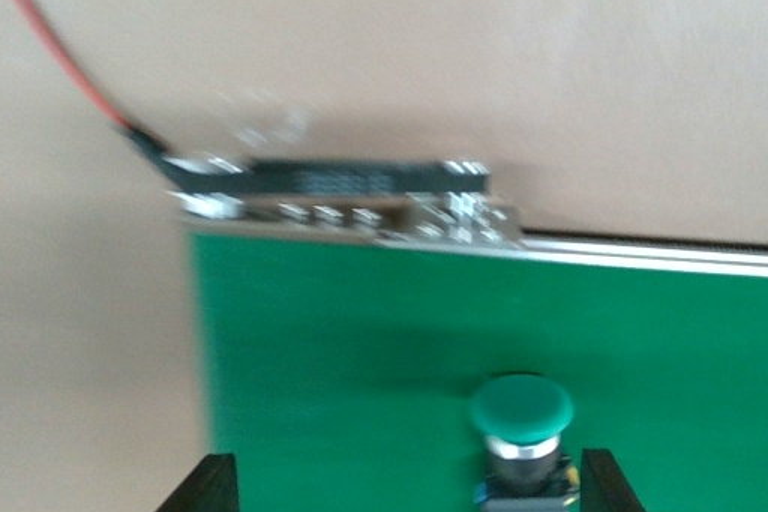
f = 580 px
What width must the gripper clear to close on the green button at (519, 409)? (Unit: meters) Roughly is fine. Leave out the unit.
0.03

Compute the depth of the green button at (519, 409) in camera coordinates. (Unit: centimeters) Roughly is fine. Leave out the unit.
23

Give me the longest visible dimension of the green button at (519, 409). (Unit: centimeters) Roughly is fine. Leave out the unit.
4

